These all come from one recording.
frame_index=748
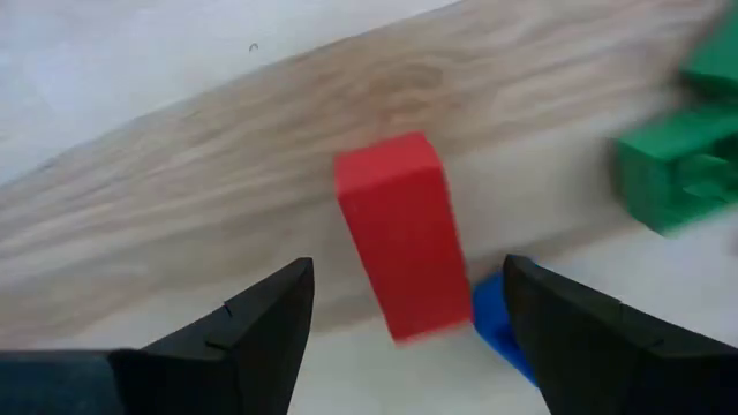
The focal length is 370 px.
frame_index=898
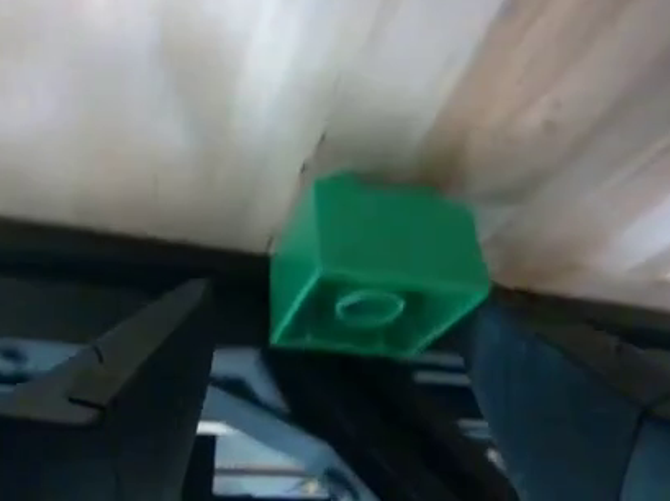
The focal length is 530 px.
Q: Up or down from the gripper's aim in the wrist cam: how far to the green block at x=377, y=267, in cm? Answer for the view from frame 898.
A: Up by 1.8 cm.
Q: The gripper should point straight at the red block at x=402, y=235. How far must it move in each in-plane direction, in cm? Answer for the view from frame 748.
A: Left by 0.2 cm / up by 1.4 cm.
